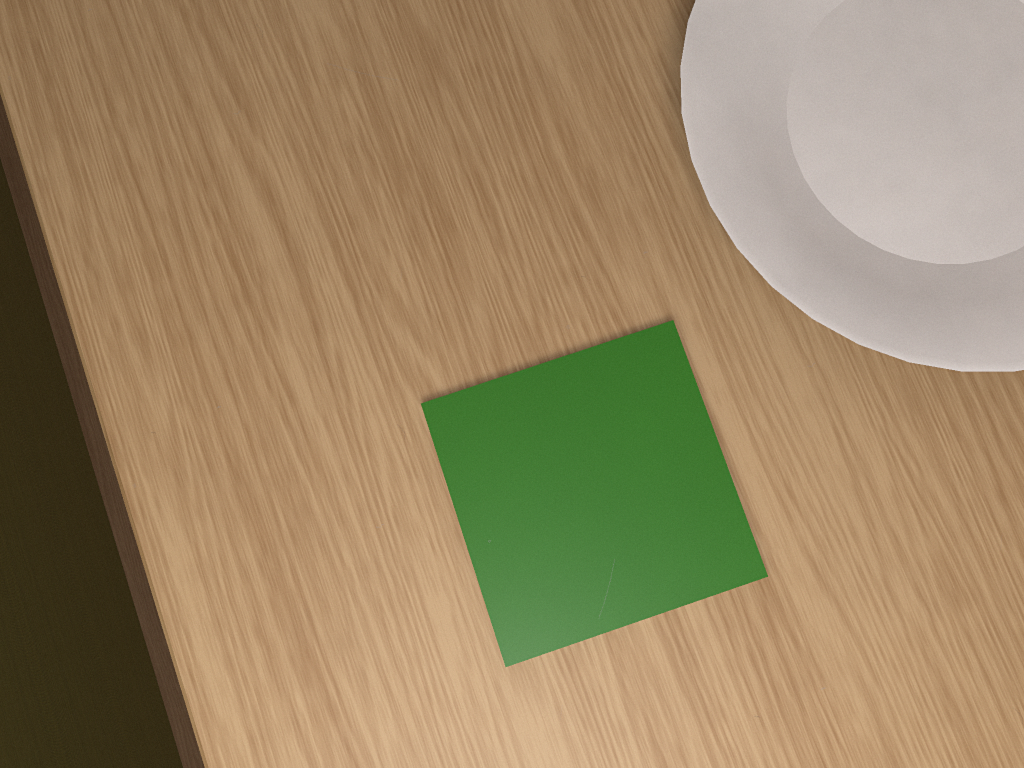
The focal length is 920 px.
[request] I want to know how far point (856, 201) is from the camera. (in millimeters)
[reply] 333 mm
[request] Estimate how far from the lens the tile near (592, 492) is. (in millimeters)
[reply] 319 mm
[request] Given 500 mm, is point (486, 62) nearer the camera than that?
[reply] yes
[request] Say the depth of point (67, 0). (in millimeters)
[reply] 351 mm
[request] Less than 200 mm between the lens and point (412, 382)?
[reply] no
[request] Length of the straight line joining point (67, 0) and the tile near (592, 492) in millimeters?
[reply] 271 mm
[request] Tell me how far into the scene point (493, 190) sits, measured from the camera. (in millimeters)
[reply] 339 mm
